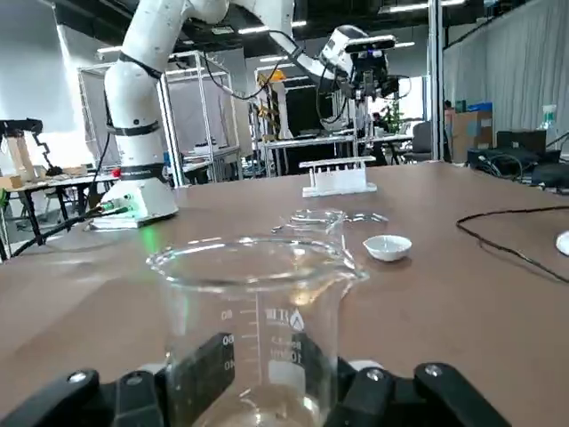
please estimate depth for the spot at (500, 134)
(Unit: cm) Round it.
Its depth is about 134 cm.

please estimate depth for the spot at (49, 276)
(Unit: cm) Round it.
Its depth is about 59 cm.

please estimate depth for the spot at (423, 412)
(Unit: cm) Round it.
Its depth is about 11 cm.

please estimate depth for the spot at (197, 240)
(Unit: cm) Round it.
Its depth is about 72 cm.

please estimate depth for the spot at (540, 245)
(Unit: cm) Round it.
Its depth is about 50 cm.

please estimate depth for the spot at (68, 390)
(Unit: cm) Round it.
Its depth is about 10 cm.

